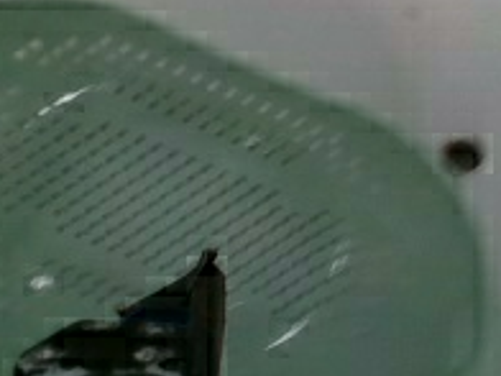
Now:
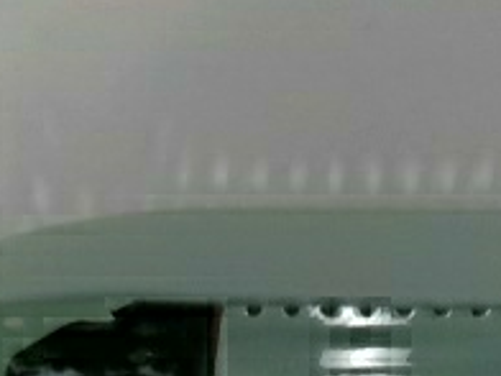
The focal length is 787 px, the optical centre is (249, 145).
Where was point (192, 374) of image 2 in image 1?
on the gripper
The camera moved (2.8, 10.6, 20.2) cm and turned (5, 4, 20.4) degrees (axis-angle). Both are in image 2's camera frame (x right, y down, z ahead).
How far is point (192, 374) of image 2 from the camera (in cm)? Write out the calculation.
Same point in image 1: it moves with the camera, so can't triangulate
Depth by eye ~ 11.7 cm
